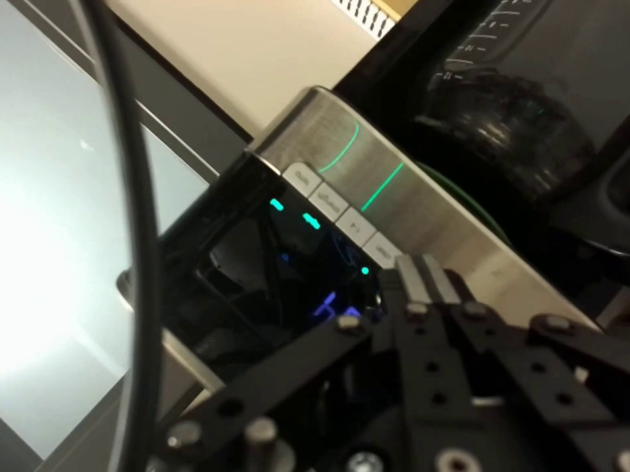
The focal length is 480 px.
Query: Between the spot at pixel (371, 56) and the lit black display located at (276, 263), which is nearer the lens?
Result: The lit black display located at (276, 263).
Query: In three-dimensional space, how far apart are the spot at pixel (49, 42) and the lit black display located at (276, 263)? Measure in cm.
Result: About 65.8 cm.
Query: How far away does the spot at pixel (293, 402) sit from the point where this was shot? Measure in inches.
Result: About 3.8 in.
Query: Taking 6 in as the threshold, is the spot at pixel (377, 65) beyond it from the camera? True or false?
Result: True.
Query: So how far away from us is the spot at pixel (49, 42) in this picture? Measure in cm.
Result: About 69.3 cm.
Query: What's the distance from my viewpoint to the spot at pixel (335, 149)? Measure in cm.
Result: About 22.2 cm.
